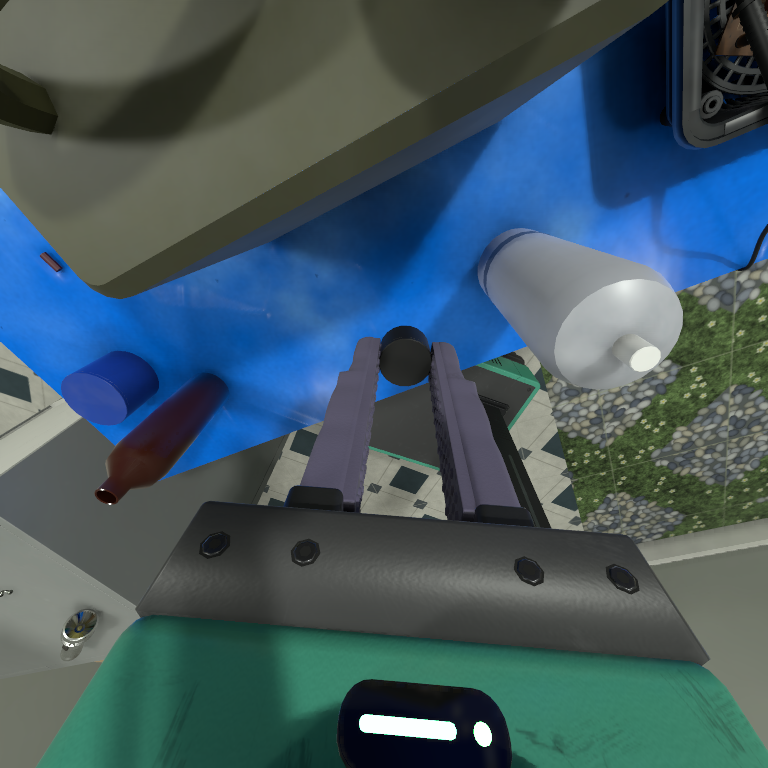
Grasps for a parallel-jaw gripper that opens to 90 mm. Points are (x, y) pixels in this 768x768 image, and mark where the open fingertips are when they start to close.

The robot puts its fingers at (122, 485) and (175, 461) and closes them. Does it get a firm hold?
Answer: Yes

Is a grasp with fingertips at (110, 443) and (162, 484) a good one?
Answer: Yes

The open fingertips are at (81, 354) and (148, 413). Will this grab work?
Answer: Yes

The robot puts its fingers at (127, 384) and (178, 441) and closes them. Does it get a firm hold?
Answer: No

